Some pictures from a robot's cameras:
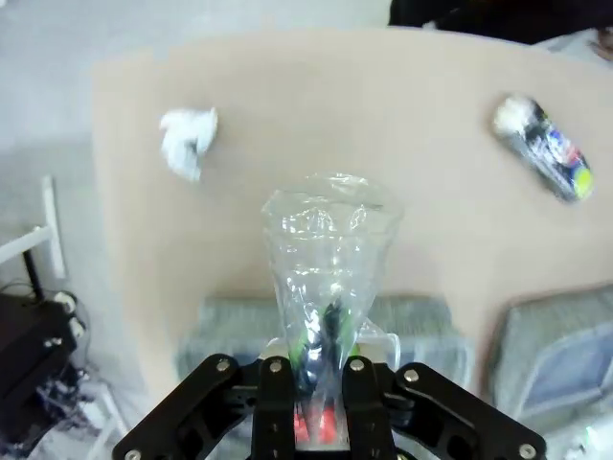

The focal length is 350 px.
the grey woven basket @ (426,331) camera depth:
29.5 cm.
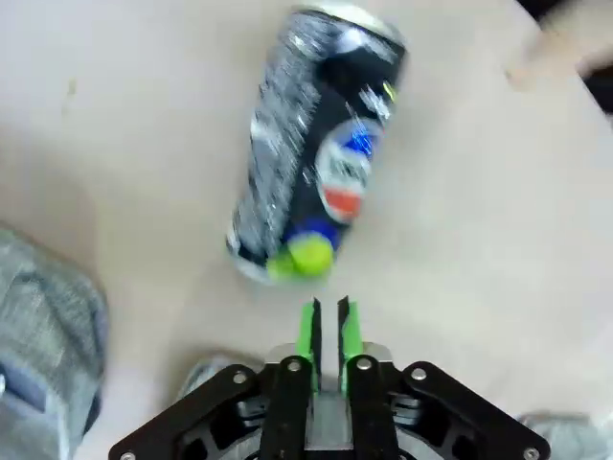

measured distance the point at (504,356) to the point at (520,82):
22.2 cm.
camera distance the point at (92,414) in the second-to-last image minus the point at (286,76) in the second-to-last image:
129.8 cm.
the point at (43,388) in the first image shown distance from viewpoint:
157.5 cm.
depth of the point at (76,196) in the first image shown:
125.8 cm.
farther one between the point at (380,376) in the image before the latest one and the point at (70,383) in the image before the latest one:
The point at (70,383) in the image before the latest one.
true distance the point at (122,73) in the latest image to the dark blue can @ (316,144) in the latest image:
10.4 cm.
